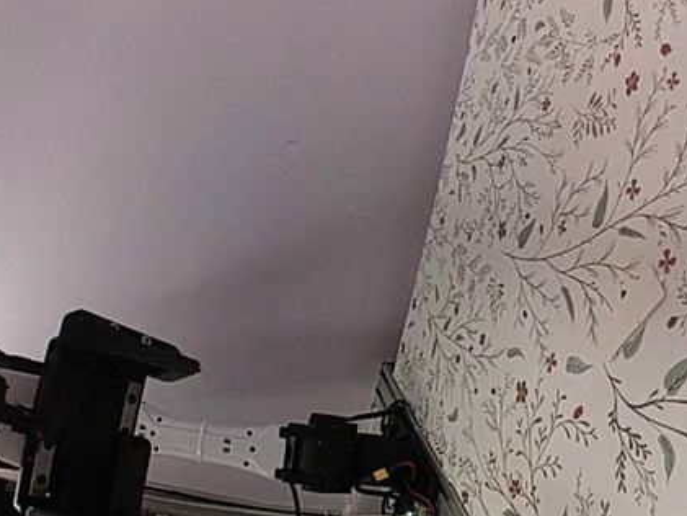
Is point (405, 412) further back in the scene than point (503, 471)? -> yes
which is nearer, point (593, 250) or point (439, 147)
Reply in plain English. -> Point (593, 250) is the nearer one.
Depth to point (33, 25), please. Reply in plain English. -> About 26.4 inches from the camera.
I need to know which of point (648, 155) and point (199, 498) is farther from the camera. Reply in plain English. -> Point (199, 498), I'd say.
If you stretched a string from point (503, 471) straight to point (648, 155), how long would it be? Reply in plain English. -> Estimated: 10.5 inches.
